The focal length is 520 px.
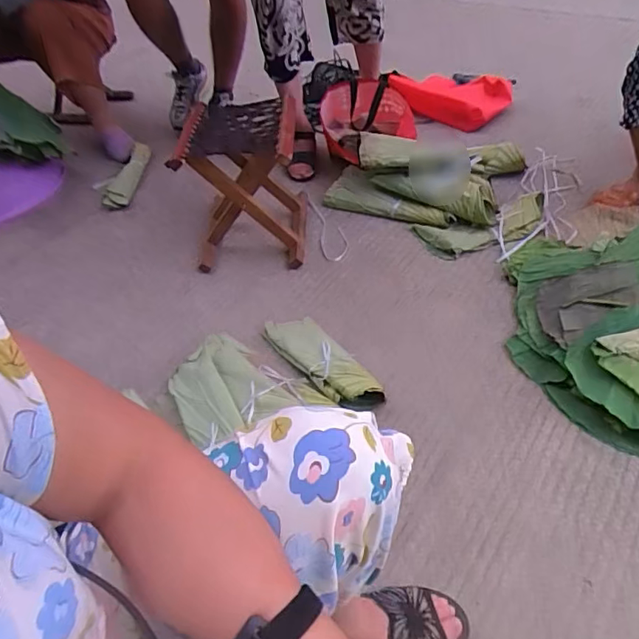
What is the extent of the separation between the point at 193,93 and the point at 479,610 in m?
1.82

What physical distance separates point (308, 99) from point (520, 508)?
1.69 metres

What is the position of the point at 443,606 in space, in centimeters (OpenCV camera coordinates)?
(17.5, 40.6, 73.7)

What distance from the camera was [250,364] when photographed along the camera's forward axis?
1.04 meters

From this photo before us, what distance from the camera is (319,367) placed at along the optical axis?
41.84 inches

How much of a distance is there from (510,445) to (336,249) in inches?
27.34

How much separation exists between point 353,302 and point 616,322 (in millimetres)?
550

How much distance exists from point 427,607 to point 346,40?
59.95 inches

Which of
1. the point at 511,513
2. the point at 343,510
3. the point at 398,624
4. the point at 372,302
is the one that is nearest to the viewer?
the point at 343,510

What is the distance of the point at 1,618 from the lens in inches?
9.14

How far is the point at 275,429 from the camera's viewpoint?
16.20 inches

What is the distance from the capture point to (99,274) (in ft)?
4.56

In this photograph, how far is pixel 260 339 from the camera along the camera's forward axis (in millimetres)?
1194

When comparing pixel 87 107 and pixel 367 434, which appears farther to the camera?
pixel 87 107

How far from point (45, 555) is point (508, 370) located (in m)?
0.96

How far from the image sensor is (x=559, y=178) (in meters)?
1.57

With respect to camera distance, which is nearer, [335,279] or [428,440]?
[428,440]

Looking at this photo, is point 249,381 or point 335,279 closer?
point 249,381

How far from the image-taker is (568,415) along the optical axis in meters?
0.98

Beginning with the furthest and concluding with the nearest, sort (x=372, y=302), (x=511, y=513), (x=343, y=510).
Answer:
(x=372, y=302), (x=511, y=513), (x=343, y=510)

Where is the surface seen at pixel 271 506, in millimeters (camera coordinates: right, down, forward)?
(-35, 137, 383)

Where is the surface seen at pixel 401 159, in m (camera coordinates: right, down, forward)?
(0.223, -0.434, 1.412)

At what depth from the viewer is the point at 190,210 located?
155.5 cm
